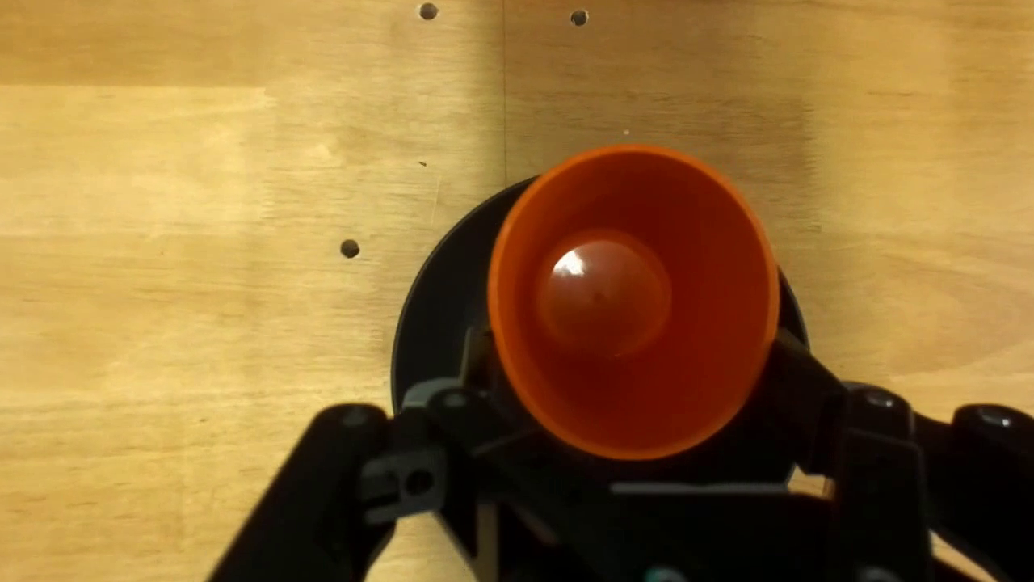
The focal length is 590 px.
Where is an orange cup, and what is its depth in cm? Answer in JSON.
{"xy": [633, 273], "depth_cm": 21.9}
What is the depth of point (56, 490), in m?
0.29
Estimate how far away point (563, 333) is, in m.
0.22
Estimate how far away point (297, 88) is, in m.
0.32
